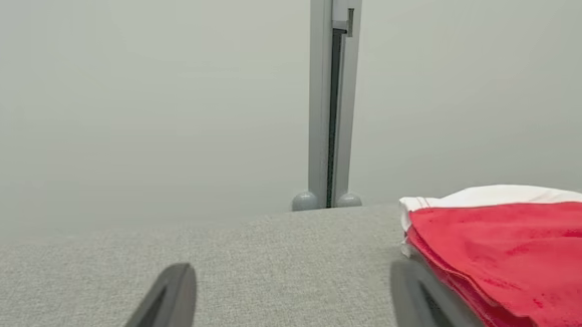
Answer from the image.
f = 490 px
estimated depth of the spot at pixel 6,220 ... 72 cm.
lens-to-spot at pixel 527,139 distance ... 79 cm.
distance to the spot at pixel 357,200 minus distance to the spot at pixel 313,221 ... 36 cm.
